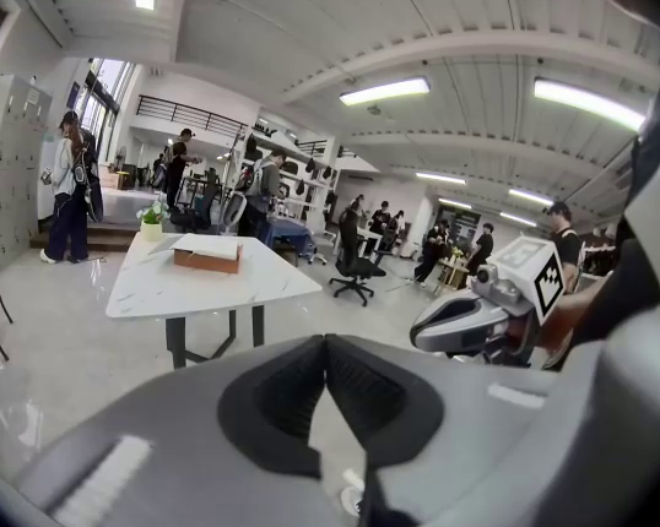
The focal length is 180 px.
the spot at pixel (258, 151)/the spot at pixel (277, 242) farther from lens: spot at pixel (277, 242)
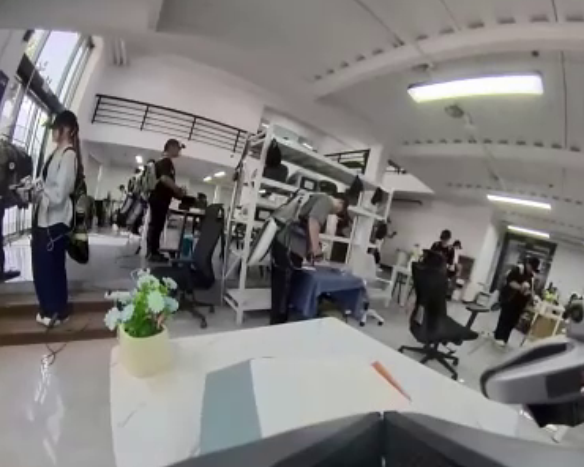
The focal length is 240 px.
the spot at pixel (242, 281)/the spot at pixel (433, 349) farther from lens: spot at pixel (242, 281)
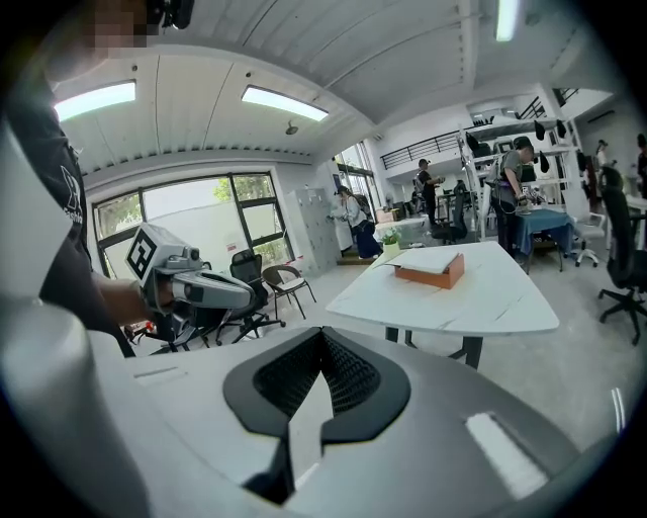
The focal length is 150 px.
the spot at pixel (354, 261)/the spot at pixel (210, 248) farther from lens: spot at pixel (354, 261)
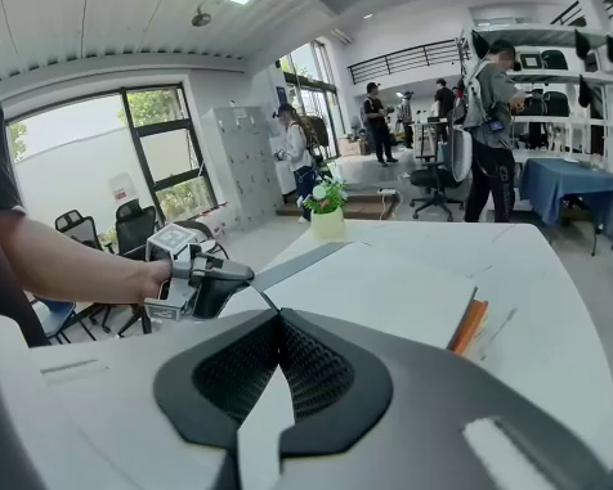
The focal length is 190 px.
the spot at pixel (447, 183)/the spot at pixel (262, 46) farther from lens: spot at pixel (262, 46)
